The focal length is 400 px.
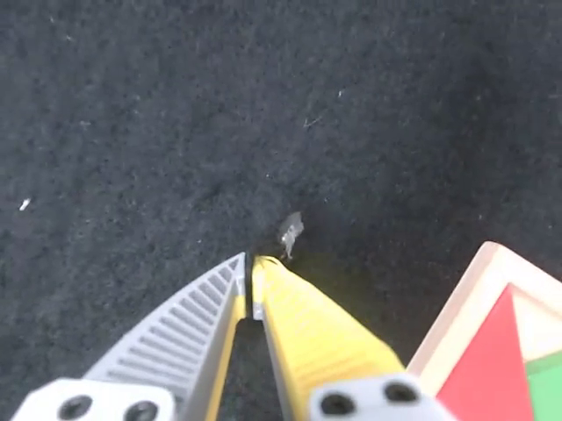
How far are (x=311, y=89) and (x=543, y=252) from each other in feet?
0.34

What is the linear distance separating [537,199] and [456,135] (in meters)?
0.04

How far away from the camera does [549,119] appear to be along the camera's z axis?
0.458 feet

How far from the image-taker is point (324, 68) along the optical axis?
130 mm

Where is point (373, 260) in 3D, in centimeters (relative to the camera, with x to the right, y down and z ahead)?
(3.5, 1.9, 13.8)

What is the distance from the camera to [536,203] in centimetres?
14.3

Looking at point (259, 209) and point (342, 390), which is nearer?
point (342, 390)

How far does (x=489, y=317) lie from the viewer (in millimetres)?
142

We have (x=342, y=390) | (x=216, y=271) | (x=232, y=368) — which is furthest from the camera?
(x=232, y=368)

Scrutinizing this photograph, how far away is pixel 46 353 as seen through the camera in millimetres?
130

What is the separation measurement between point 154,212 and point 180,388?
2.56 inches

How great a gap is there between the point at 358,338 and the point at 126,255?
7.8 cm

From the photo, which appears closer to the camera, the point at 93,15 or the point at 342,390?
the point at 342,390

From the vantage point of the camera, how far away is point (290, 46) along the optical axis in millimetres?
128

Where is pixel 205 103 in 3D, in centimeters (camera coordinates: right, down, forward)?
(-2.1, -3.3, 12.8)

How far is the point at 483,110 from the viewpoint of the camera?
0.14 metres

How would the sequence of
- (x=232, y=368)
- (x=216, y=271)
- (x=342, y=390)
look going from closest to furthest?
1. (x=342, y=390)
2. (x=216, y=271)
3. (x=232, y=368)

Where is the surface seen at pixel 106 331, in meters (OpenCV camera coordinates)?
(-0.054, 0.041, 0.131)

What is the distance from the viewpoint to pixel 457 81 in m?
0.14

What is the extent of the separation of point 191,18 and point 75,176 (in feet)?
0.20

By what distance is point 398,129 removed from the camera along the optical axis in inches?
5.30

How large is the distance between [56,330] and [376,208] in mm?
112

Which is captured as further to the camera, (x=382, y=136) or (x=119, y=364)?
(x=382, y=136)
